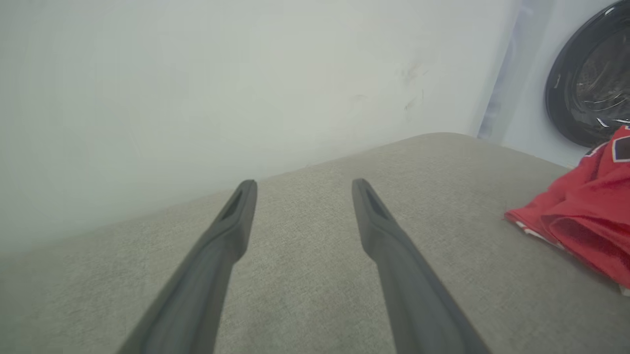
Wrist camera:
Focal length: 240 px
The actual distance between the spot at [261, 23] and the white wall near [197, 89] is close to 16.1cm.
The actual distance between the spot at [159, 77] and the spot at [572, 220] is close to 54.6cm.
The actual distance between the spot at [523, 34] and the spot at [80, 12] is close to 118.5cm.
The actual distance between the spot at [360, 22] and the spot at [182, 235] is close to 52.7cm.
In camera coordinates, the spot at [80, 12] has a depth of 29.9cm.
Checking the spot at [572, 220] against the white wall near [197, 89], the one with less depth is the spot at [572, 220].
